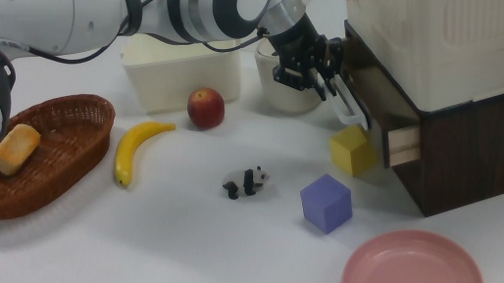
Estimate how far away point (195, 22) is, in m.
0.806
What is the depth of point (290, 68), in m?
0.989
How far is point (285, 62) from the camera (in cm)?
98.0
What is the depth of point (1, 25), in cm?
55.1
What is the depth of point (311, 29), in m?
0.942
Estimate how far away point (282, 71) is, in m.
1.000
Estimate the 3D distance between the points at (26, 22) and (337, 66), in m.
0.538
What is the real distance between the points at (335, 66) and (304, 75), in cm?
5.5
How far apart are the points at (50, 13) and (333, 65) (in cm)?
51.2
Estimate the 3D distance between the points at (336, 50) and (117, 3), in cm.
42.4
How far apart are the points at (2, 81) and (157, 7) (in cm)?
33.2
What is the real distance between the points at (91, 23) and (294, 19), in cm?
35.6
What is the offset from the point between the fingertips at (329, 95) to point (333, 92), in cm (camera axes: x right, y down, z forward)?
0.6, -0.5, -1.7
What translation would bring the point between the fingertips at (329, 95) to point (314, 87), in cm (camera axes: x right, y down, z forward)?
-2.8, -1.3, -3.0
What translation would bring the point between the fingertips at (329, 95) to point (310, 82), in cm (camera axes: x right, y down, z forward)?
-3.5, -2.2, -3.7
